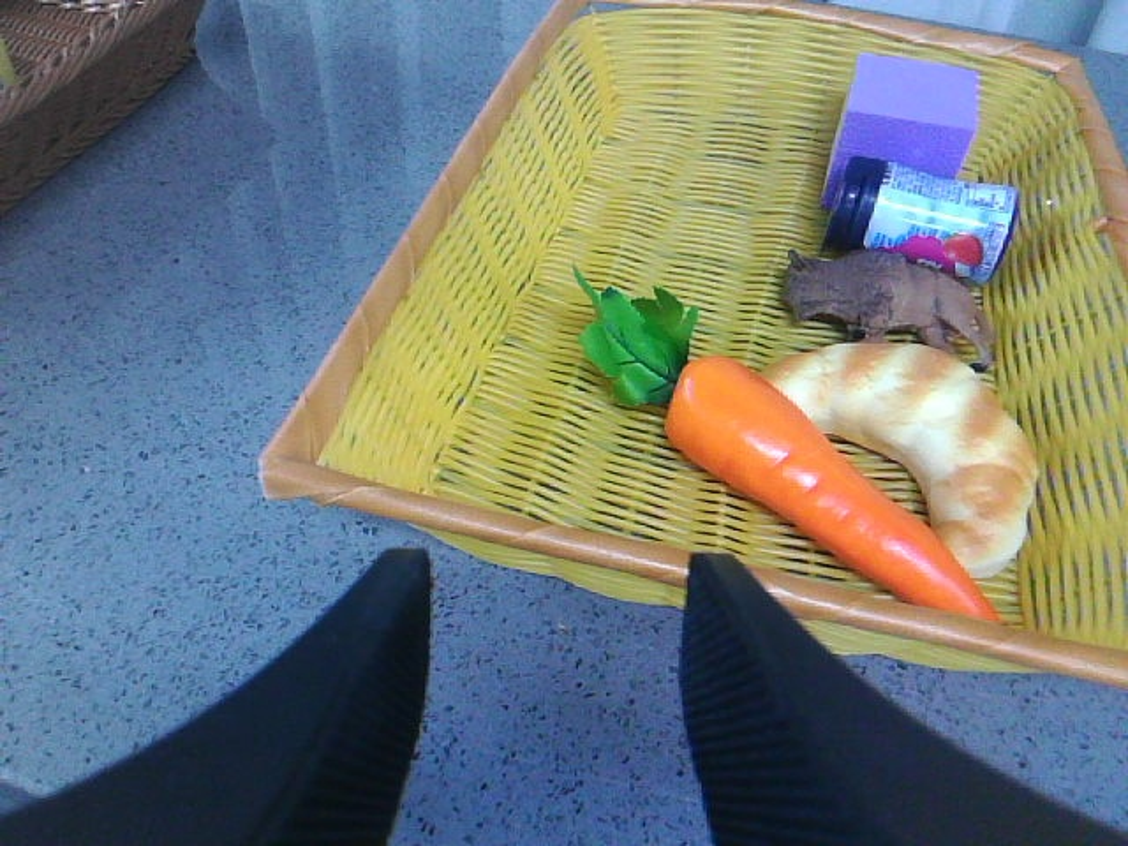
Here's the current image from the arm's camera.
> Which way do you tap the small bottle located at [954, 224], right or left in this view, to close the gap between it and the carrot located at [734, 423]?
Left.
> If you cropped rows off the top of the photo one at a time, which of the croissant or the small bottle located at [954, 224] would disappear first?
The small bottle.
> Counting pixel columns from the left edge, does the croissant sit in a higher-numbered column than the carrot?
Yes.
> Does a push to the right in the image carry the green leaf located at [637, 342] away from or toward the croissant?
Toward.
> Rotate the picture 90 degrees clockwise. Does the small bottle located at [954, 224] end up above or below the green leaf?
Below.
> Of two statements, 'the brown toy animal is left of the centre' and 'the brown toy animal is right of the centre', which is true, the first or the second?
The second.
